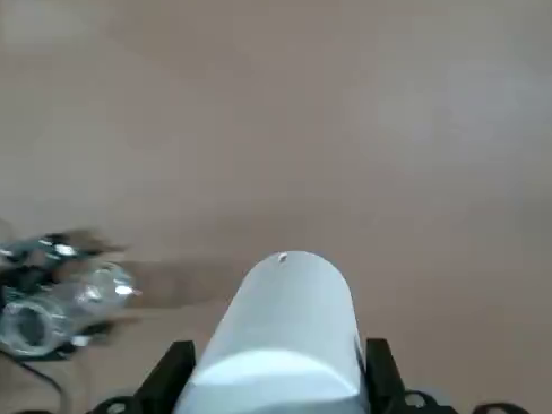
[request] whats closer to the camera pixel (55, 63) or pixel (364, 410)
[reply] Pixel (364, 410).
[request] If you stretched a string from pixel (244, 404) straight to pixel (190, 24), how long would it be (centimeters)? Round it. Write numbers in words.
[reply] Fifty centimetres.
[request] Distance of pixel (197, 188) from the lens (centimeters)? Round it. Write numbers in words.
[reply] Fifty-five centimetres.
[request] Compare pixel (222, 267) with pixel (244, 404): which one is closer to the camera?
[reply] Pixel (244, 404).
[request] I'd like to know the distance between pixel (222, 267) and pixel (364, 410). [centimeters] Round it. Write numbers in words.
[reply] Forty-five centimetres.
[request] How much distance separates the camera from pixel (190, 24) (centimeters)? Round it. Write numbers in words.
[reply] Fifty-three centimetres.
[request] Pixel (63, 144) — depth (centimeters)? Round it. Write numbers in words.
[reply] Fifty-six centimetres.
